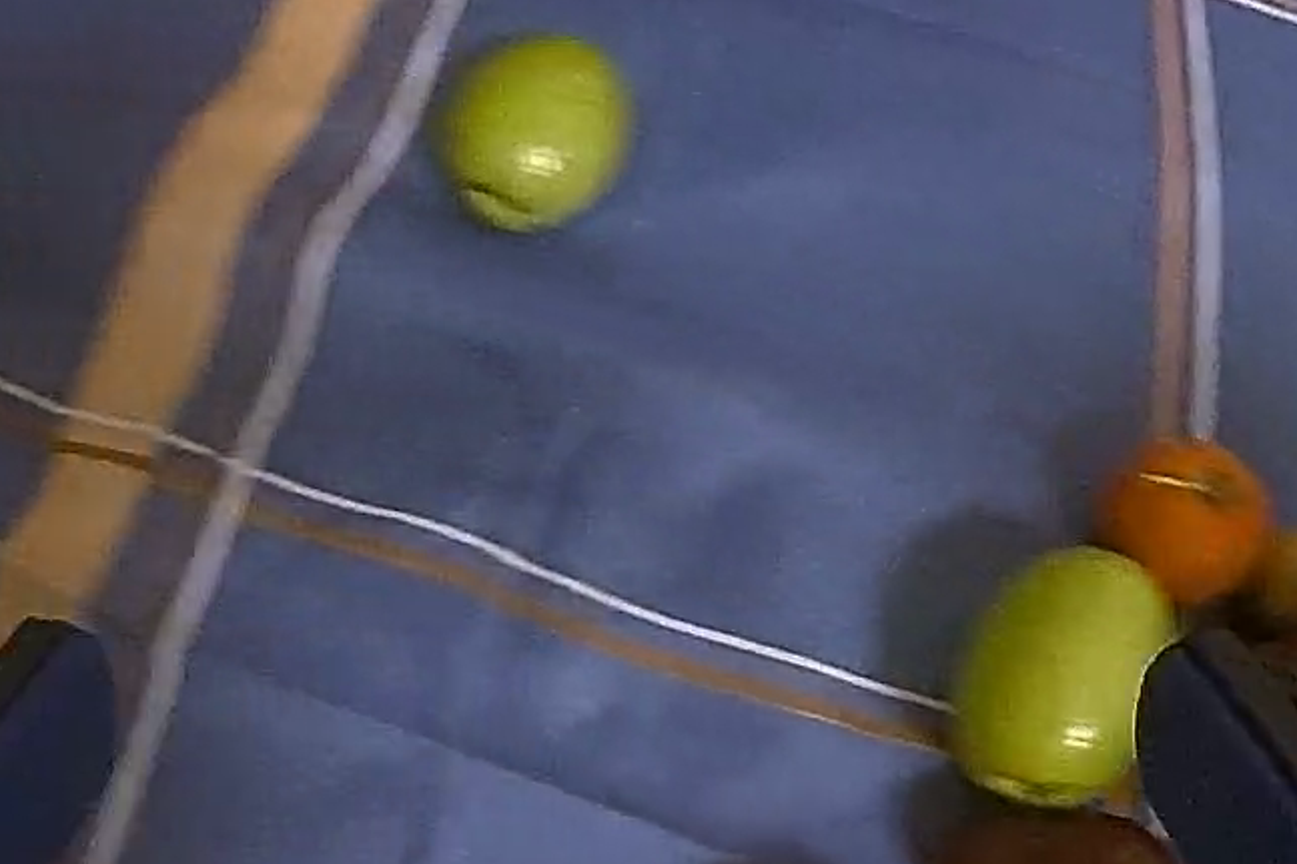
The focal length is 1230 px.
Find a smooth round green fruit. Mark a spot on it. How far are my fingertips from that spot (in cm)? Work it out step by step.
Where the fingertips would meet: pixel (610, 587), depth ≈ 13.1 cm
Smooth round green fruit: pixel (534, 129), depth ≈ 26.3 cm
Ahead = object depth - fingertip depth = 26.3 - 13.1 = 13.2 cm
Right of the fingertips ≈ -1.7 cm
Down from the fingertips ≈ -6.5 cm
Straight-line distance = sqrt(ahead^2 + right^2 + down^2) = sqrt(13.2^2 + (-1.7)^2 + (-6.5)^2) = 14.8 cm
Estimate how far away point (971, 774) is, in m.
0.20
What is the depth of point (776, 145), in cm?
29.3
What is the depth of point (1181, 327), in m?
0.27
